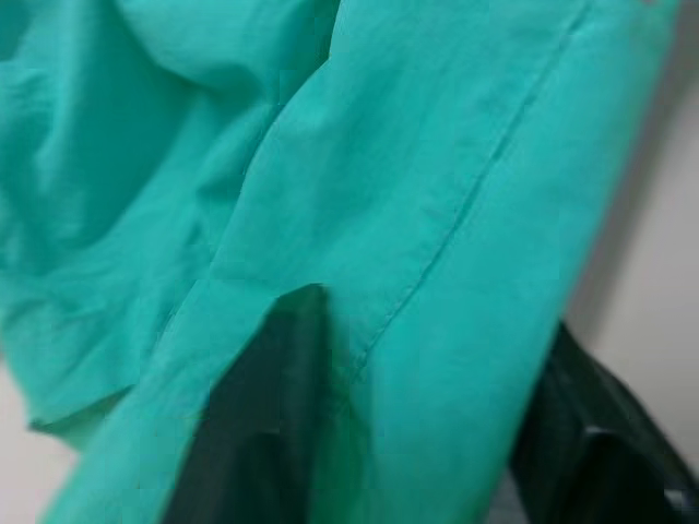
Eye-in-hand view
Question: whats closer to the camera point (175, 205) or point (429, 431)
Answer: Point (429, 431)

Question: Of point (334, 324) and point (529, 71), which lies nearer to the camera?
Answer: Point (529, 71)

Question: Point (383, 216) or point (255, 357): which one is farther away from the camera?
Answer: Point (383, 216)

